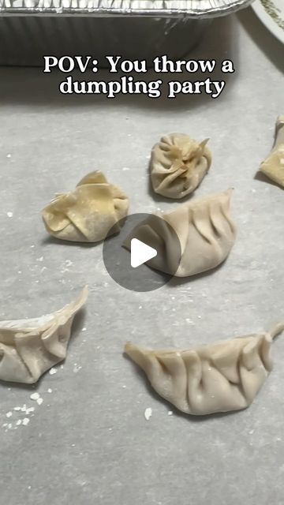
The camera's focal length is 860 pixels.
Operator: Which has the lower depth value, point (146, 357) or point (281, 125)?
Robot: point (146, 357)
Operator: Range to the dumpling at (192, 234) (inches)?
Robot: 24.7
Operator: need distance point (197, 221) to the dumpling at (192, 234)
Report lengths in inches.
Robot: 0.5
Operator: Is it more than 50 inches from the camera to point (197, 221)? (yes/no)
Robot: No
